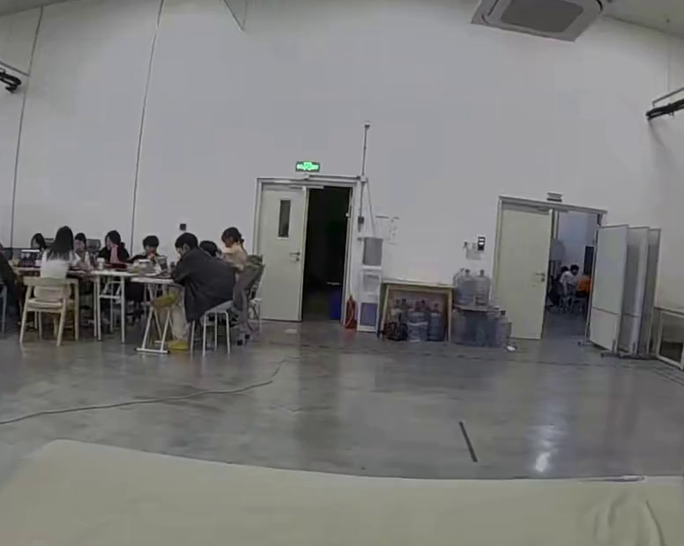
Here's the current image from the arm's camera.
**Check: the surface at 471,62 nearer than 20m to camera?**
Yes

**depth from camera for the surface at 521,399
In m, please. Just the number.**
4.00

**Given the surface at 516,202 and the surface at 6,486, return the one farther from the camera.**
surface at 516,202

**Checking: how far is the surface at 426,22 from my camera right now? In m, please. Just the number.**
7.10

